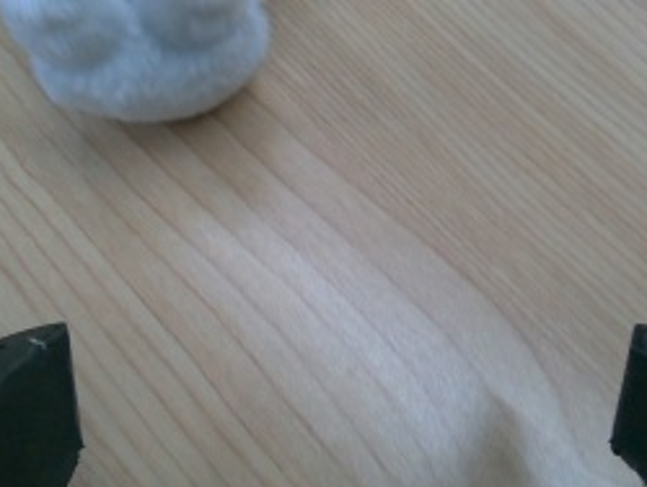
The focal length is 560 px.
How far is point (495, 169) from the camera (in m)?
0.143
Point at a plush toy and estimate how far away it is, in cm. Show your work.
Pixel: (141, 60)
Edge pixels: (32, 60), (262, 60)
Size in the image = 262 - 32 = 230 px
Physical size ≈ 5.4 cm
Depth = focal length * physical size / size in the image = 560 * 5.4 / 230 = 13.1 cm
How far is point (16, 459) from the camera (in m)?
0.072
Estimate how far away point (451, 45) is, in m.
0.155
